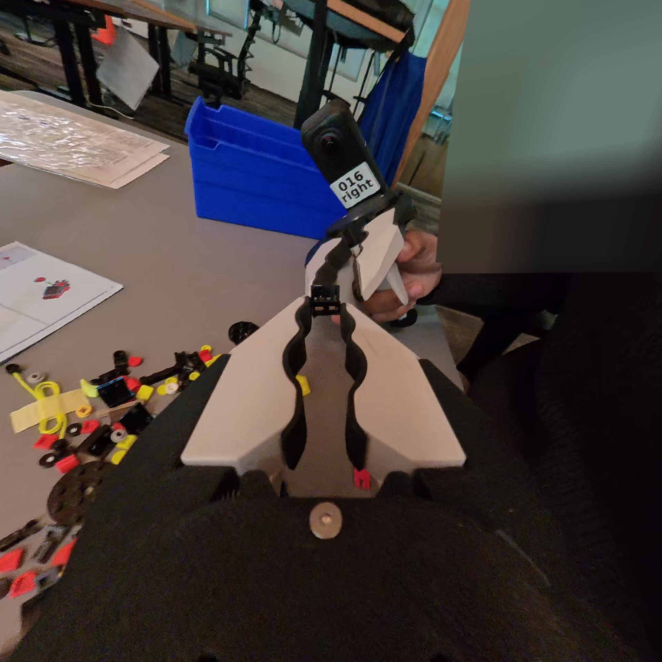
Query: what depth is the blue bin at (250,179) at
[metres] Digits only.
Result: 0.362
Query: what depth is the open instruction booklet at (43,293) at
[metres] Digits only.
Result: 0.231
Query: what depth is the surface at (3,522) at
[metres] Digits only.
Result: 0.138
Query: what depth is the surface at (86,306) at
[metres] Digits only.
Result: 0.237
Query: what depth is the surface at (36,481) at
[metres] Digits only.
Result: 0.152
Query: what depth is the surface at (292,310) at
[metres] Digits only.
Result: 0.122
